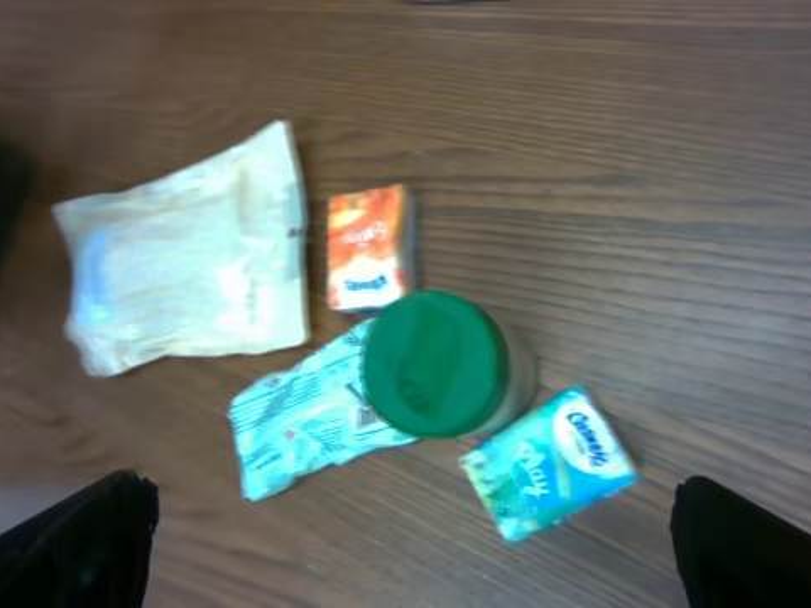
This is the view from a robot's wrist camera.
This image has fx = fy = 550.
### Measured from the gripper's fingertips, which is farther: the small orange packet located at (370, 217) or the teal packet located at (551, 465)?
the small orange packet

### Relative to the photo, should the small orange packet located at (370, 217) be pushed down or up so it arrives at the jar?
down

